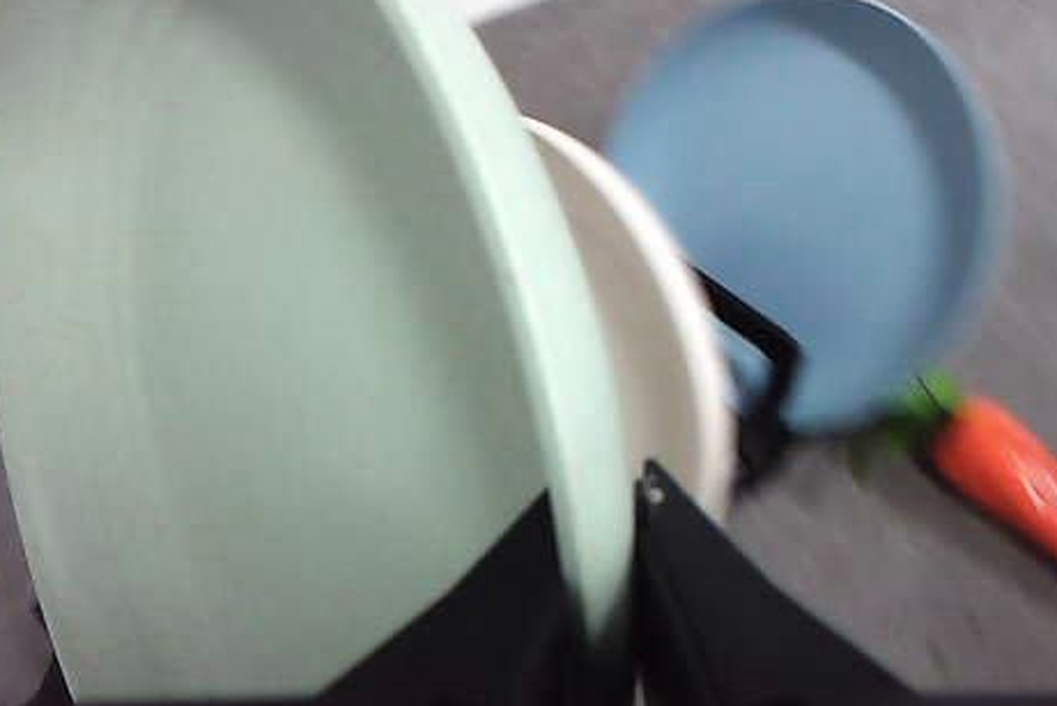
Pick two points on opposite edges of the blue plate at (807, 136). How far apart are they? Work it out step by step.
Physical size ≈ 18.5 cm
Edges: (716, 10), (942, 349)
Size in pixels = sqrt((942 - 716)^2 + (349 - 10)^2) = 407 px
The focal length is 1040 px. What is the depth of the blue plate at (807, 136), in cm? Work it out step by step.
Distance from the camera = focal length * physical size / size in pixels = 1040 * 18.5 / 407 = 47.3 cm
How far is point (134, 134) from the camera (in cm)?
20.8
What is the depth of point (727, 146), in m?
0.505
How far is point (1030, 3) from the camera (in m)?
0.826
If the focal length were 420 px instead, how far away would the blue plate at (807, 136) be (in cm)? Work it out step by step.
Distance from the camera = focal length * physical size / size in pixels = 420 * 18.5 / 407 = 19.1 cm
